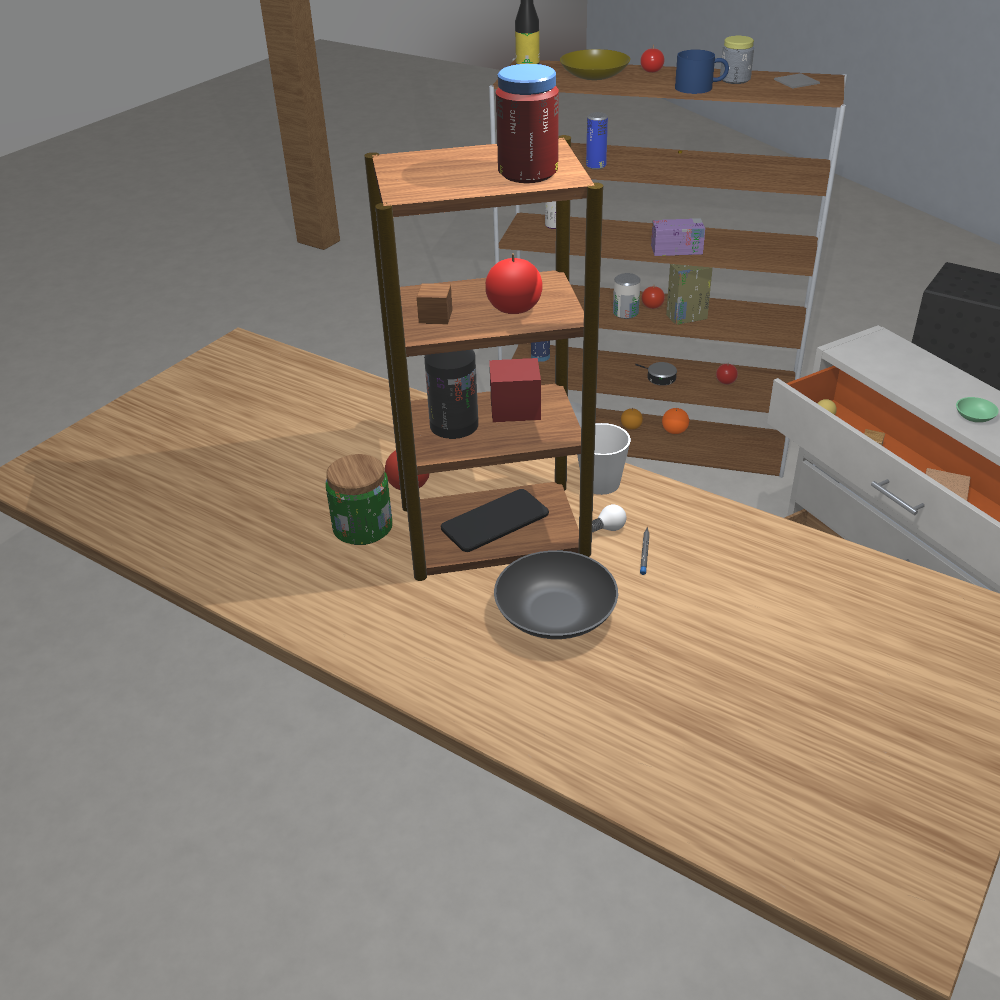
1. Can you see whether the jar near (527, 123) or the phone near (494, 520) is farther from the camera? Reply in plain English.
Of the jar near (527, 123) and the phone near (494, 520), the one sitting further away is the phone.
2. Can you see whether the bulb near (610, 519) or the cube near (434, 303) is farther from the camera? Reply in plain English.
Of the bulb near (610, 519) and the cube near (434, 303), the one sitting further away is the bulb.
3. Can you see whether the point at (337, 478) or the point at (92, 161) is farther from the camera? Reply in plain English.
Of the point at (337, 478) and the point at (92, 161), the one sitting further away is the point at (92, 161).
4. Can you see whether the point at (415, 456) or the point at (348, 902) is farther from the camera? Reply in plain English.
Of the point at (415, 456) and the point at (348, 902), the one sitting further away is the point at (348, 902).
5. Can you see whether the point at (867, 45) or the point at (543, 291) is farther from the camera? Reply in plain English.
Of the point at (867, 45) and the point at (543, 291), the one sitting further away is the point at (867, 45).
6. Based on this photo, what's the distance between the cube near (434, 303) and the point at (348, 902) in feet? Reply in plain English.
The distance from the cube near (434, 303) to the point at (348, 902) is 4.4 ft.
